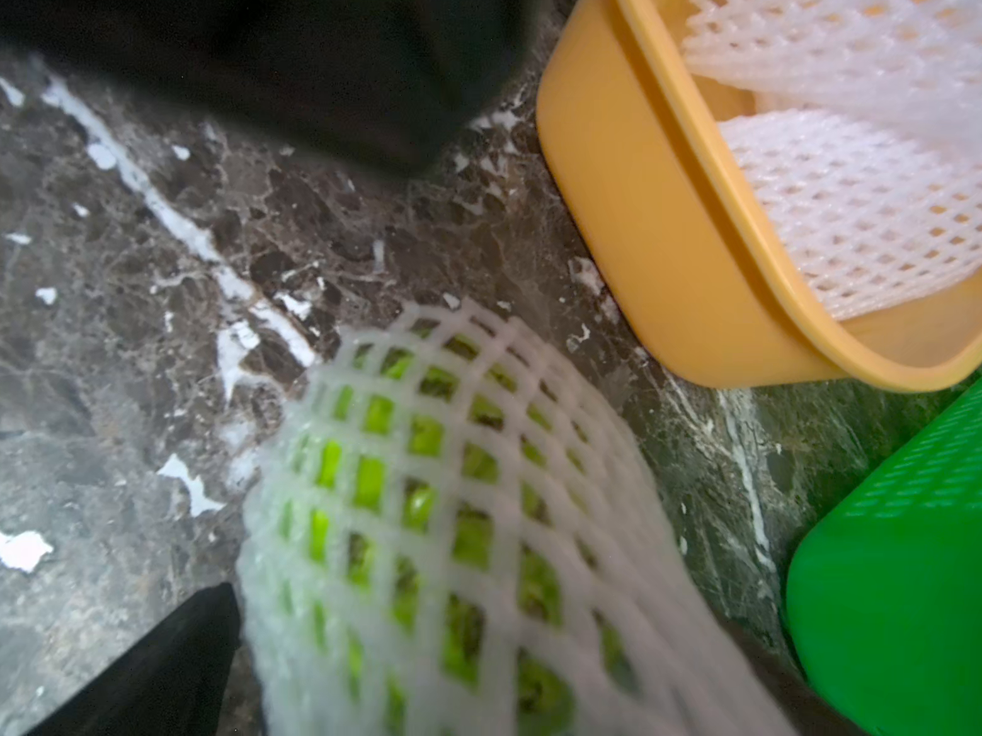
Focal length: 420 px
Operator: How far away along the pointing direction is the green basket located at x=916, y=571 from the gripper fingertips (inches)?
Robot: 0.9in
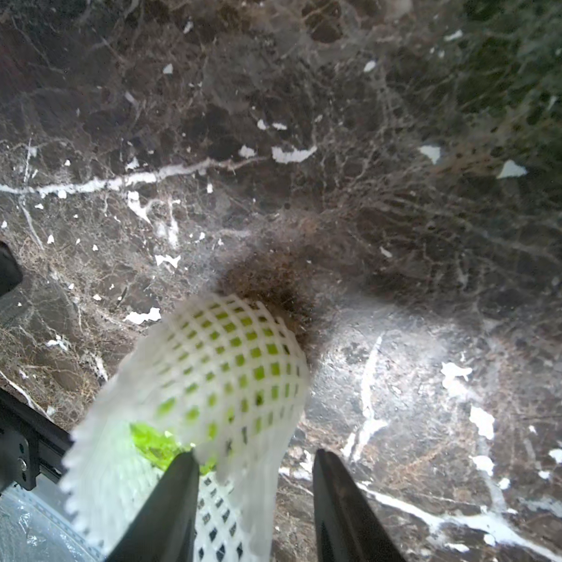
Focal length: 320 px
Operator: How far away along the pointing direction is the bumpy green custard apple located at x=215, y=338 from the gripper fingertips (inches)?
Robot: 2.1in
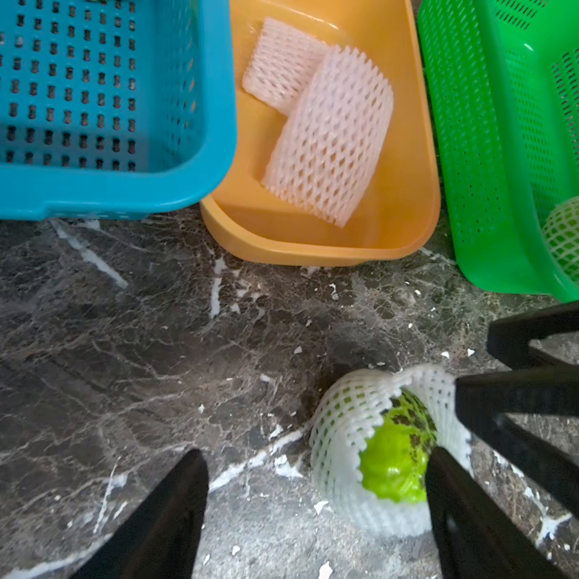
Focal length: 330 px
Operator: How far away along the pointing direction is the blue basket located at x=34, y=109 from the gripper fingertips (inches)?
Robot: 6.4in
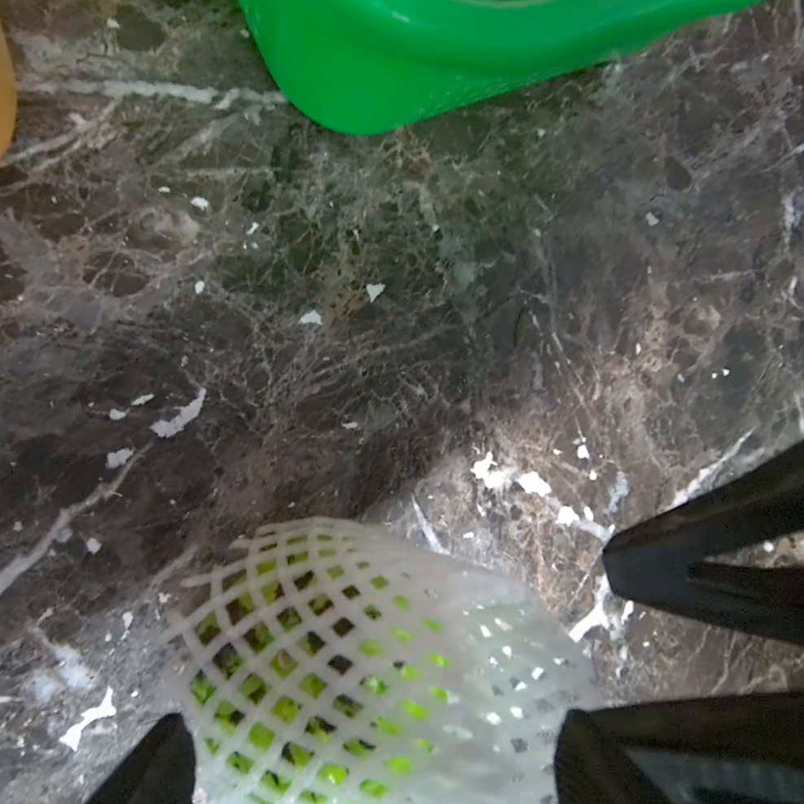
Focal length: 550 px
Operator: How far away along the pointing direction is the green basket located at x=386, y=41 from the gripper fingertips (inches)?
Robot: 3.2in
